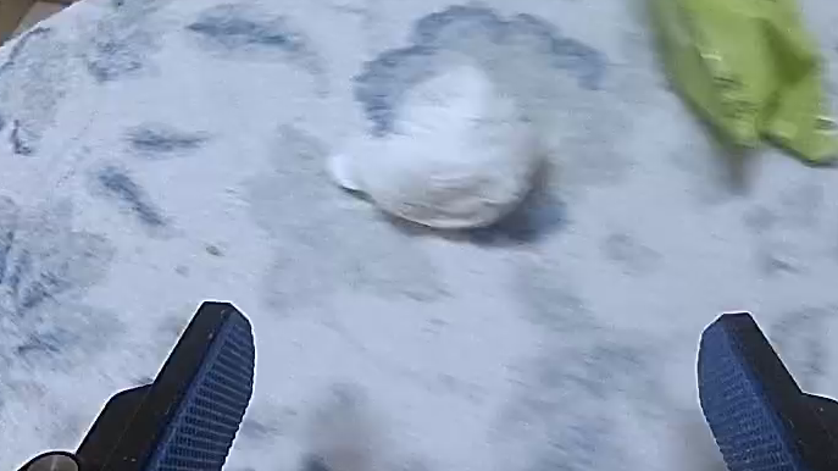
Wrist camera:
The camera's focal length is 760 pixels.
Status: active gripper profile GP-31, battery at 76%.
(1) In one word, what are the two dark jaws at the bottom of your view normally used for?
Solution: Gripping
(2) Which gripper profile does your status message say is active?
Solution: The active gripper profile is GP-31.
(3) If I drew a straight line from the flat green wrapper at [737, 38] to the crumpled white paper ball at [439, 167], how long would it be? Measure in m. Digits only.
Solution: 0.083
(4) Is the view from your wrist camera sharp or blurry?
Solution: The view is blurry, with the scene beyond the gripper looking smeared.
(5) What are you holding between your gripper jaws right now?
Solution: Nothing, the jaws are open
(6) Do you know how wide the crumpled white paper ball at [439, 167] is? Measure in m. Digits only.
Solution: 0.043
